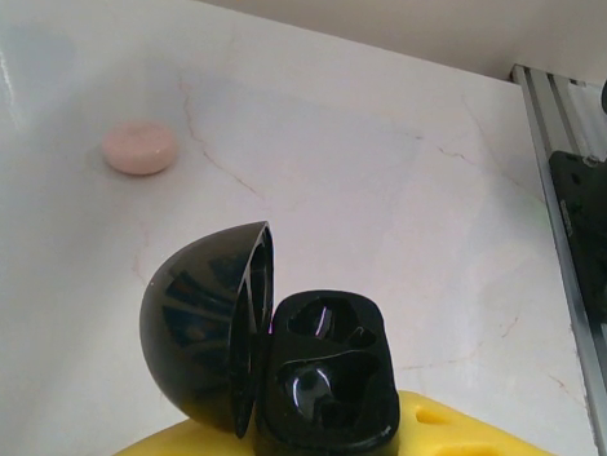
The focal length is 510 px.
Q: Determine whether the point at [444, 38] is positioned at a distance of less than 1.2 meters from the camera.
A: Yep
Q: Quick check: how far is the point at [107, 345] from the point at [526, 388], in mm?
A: That's roughly 222 millimeters.
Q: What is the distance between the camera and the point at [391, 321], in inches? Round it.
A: Maybe 12 inches.
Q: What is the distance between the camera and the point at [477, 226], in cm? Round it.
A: It's about 37 centimeters away.
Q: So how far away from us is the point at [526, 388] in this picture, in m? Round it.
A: Close to 0.27 meters.
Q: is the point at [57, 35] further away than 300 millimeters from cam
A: Yep
